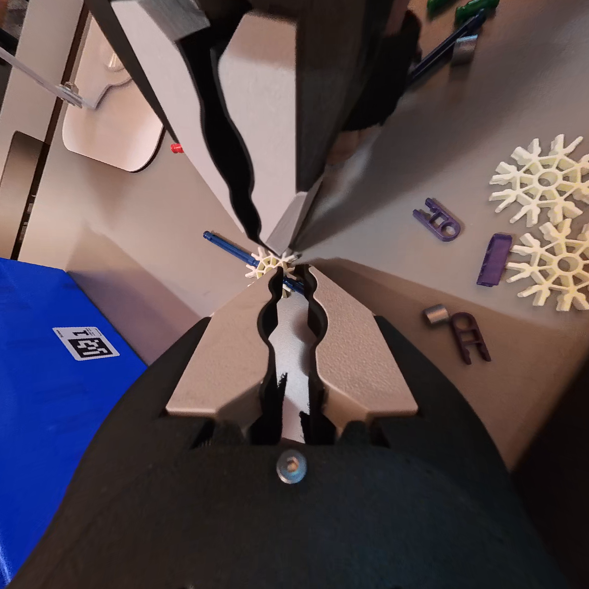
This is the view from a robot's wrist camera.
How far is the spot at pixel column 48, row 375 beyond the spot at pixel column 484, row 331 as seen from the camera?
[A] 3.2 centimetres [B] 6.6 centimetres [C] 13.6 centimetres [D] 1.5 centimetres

[A]

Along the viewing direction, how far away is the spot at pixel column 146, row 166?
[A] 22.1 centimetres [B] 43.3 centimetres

[A]

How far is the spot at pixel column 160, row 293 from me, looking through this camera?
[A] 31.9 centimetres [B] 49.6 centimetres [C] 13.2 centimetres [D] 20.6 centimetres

[D]

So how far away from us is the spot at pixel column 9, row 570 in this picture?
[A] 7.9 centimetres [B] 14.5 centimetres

[A]

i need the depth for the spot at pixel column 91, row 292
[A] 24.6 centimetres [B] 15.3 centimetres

[A]

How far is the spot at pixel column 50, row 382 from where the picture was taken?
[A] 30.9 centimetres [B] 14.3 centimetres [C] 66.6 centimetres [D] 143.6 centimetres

[B]

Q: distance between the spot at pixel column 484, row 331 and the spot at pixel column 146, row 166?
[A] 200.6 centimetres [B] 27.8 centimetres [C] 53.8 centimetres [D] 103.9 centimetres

[B]

